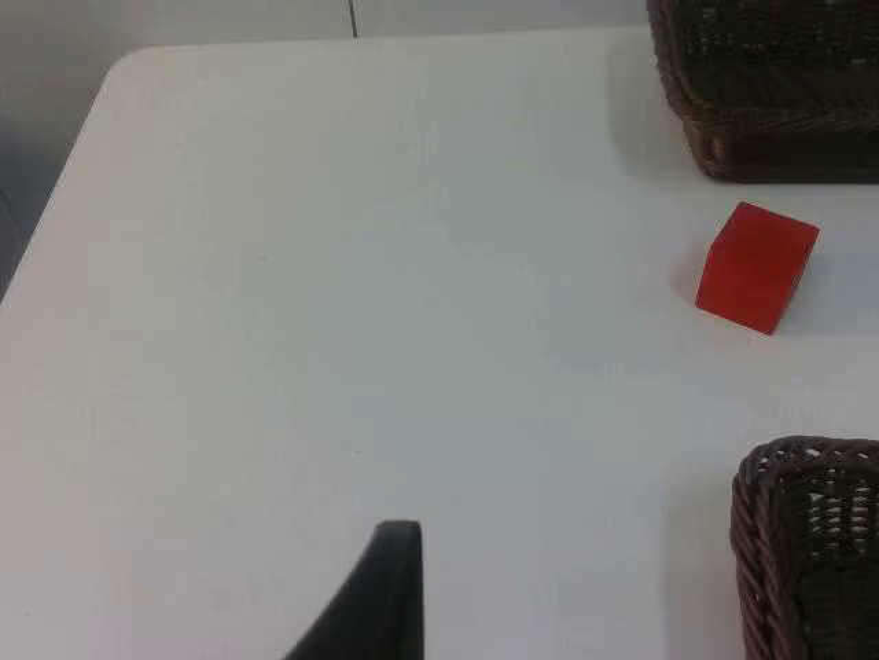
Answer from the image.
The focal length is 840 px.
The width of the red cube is 5.1 cm.
